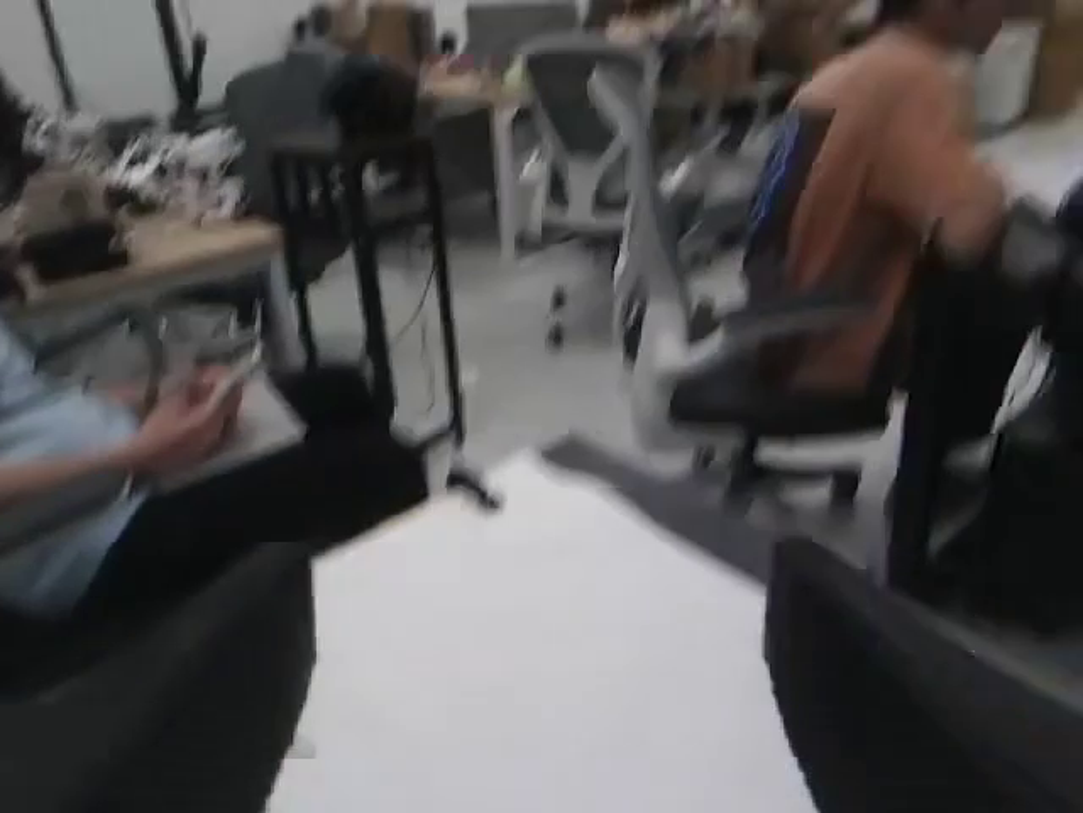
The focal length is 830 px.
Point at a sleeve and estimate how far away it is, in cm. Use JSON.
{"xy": [931, 176], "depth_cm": 131.1}
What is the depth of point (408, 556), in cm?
75.1
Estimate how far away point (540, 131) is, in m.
2.871
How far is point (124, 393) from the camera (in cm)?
138.9
